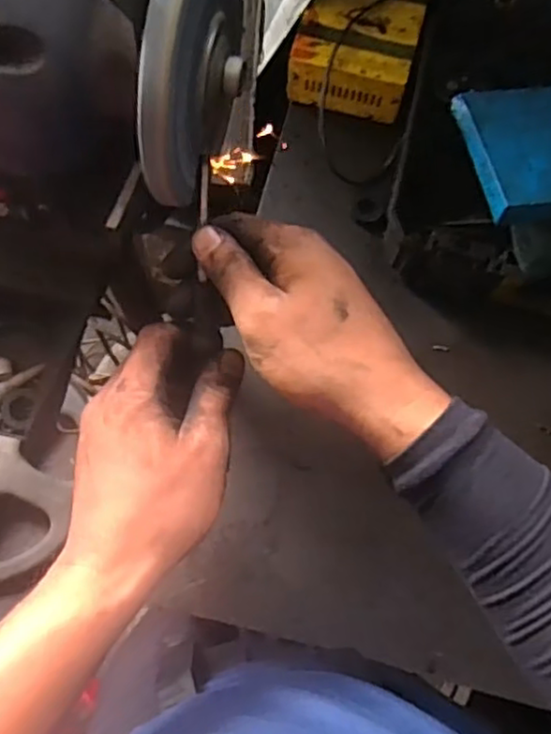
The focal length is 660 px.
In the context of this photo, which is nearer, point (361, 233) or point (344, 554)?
point (344, 554)

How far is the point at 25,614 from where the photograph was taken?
0.322 meters

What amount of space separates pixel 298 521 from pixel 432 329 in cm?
25.4

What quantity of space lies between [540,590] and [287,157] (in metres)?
0.573

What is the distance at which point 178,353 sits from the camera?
39.1 cm

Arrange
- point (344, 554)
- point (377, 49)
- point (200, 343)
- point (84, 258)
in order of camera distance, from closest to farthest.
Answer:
1. point (200, 343)
2. point (84, 258)
3. point (344, 554)
4. point (377, 49)

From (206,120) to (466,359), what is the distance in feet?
1.548

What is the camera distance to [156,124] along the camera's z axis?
0.974 ft

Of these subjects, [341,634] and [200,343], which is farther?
[341,634]

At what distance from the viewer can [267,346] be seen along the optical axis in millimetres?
329

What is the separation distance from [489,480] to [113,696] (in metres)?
0.520

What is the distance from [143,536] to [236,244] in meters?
0.161

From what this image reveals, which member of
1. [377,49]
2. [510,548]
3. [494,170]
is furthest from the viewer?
[377,49]

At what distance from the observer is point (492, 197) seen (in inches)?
23.62

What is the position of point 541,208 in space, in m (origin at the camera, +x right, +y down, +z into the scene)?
(0.241, -0.144, 0.595)

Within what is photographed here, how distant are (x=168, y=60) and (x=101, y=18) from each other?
0.063 metres

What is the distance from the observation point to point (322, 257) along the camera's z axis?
0.342m

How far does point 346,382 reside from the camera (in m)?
0.323

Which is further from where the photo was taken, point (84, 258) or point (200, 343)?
point (84, 258)

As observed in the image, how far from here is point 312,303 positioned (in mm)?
326

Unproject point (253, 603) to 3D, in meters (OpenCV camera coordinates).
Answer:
(-0.022, 0.232, 0.653)

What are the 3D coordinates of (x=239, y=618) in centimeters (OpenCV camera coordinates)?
(-3.5, 24.5, 64.9)

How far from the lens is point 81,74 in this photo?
32.1cm
